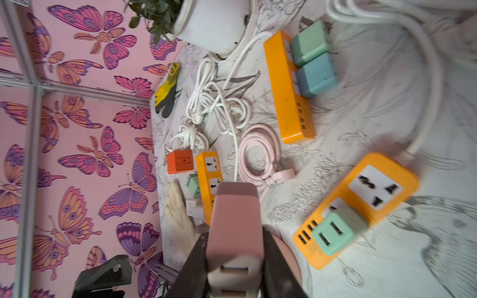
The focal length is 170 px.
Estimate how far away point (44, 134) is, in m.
0.62
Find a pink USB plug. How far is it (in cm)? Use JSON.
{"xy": [234, 252], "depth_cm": 7.1}
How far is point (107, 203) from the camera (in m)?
0.69
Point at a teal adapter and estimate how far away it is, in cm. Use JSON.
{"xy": [345, 224], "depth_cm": 16.0}
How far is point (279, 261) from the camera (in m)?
0.07
